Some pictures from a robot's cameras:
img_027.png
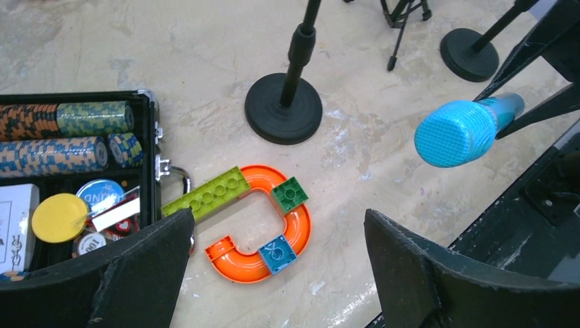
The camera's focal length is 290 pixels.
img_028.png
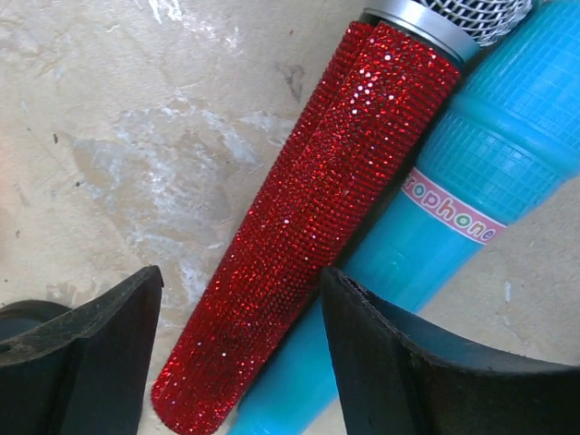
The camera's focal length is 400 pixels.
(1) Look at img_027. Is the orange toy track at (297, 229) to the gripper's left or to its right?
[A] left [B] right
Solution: B
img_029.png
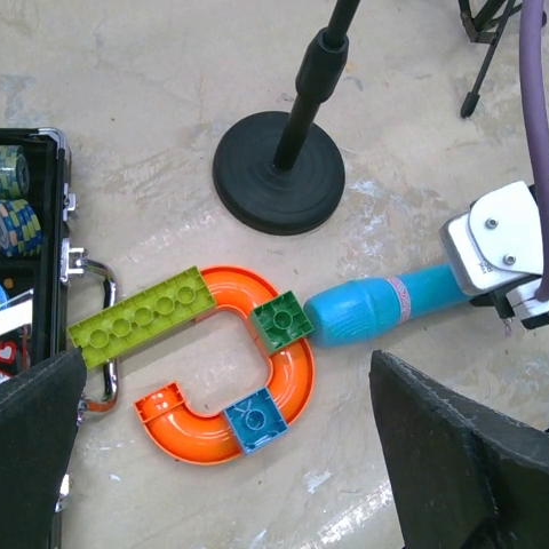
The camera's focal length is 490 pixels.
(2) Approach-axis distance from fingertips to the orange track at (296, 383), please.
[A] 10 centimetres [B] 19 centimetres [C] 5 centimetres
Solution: A
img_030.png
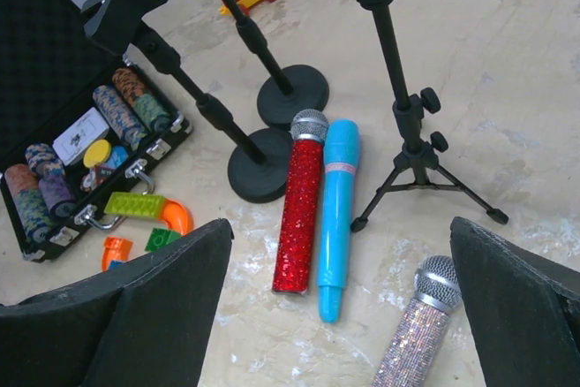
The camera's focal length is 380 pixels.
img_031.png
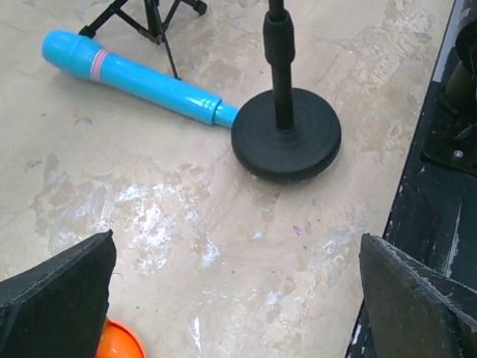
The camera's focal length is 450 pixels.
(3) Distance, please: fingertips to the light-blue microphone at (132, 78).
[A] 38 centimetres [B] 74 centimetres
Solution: A
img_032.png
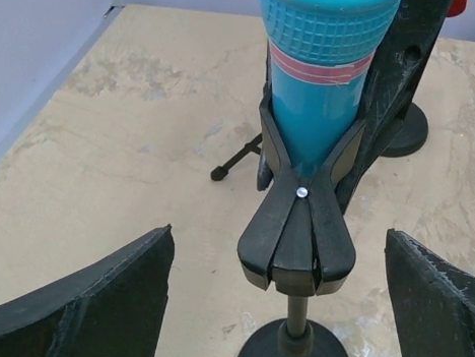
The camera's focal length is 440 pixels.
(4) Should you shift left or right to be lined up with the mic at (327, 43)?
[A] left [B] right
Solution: B
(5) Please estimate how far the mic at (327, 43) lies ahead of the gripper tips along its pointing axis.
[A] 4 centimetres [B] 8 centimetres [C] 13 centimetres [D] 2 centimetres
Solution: A
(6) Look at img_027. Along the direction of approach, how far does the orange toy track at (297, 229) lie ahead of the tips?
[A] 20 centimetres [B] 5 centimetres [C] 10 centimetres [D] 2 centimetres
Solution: C
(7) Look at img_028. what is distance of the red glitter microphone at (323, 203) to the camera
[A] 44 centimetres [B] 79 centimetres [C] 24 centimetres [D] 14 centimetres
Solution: D
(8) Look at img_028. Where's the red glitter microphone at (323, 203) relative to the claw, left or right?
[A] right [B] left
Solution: A
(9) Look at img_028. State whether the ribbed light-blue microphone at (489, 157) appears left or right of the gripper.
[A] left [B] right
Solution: B
